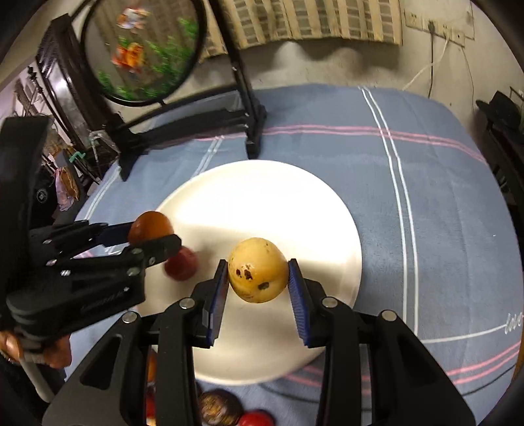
To end up at the small red fruit at pixel (180, 266), does the yellow-orange oval fruit at pixel (257, 266) have to move farther from the camera or closer to it?
(A) closer
(B) farther
B
Is the yellow-orange oval fruit at pixel (257, 266) slimmer than 80 mm?
(A) Yes
(B) No
A
